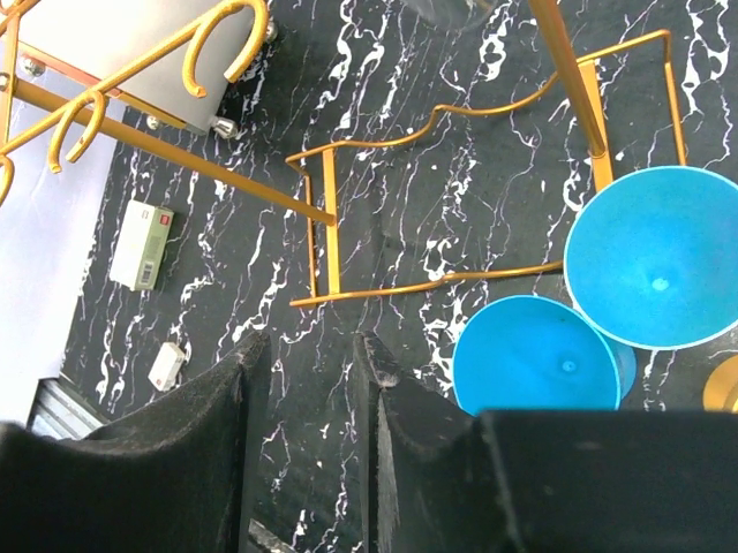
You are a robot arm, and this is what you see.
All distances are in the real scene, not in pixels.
From the point at 450,417 to the point at 189,259 it is 24 inches.
The depth at the point at 311,274 is 21 inches.
The point at 266,101 is at a depth of 24 inches.
Between the point at 450,417 and the point at 193,265, the lens is nearest to the point at 450,417.
